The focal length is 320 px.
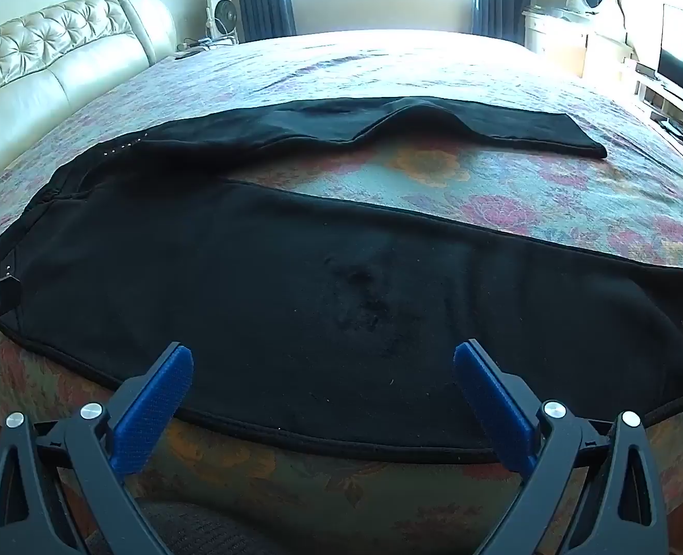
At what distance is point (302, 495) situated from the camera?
11.0 cm

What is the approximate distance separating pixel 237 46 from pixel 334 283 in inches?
57.30

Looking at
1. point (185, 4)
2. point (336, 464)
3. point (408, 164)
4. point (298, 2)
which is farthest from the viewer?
point (298, 2)

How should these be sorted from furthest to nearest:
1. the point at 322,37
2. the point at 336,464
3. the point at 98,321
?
the point at 322,37
the point at 98,321
the point at 336,464

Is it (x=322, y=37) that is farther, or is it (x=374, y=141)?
(x=322, y=37)

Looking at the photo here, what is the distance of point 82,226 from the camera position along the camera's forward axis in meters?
0.235

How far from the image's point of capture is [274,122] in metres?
0.328

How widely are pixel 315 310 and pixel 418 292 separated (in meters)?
0.060

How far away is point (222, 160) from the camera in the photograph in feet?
0.916

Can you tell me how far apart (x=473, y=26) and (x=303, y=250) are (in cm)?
318.2

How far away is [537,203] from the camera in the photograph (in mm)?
228

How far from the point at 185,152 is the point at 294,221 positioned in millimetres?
154

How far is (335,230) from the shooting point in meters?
0.218

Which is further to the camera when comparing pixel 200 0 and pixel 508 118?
pixel 200 0

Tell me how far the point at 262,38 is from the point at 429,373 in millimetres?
3184

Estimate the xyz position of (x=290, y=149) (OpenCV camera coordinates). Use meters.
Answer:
(-0.049, -0.123, 0.288)

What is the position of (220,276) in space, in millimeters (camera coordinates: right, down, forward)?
(-79, 0, 196)

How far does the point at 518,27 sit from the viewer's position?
188.4cm

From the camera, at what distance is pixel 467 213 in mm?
225

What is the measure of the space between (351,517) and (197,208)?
0.246 m

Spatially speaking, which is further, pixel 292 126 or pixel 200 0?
pixel 200 0

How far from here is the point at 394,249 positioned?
0.667 ft

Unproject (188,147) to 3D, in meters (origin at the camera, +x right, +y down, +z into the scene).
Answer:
(-0.153, -0.128, 0.272)
